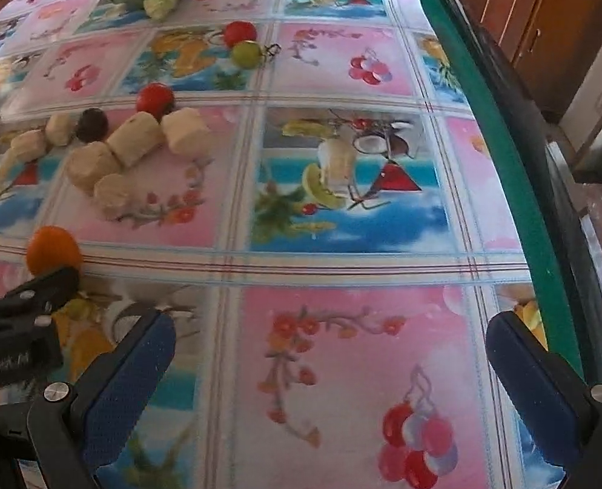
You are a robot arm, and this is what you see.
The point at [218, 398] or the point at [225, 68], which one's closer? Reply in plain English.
The point at [218, 398] is in front.

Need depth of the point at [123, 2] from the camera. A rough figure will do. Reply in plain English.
Close to 37 cm.

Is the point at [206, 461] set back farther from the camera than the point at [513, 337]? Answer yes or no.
Yes

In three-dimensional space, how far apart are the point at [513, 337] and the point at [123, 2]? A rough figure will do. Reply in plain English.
roughly 53 cm

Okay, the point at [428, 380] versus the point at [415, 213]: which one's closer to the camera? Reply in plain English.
The point at [428, 380] is in front.

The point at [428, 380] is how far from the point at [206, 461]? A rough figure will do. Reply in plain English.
My estimate is 12 cm.

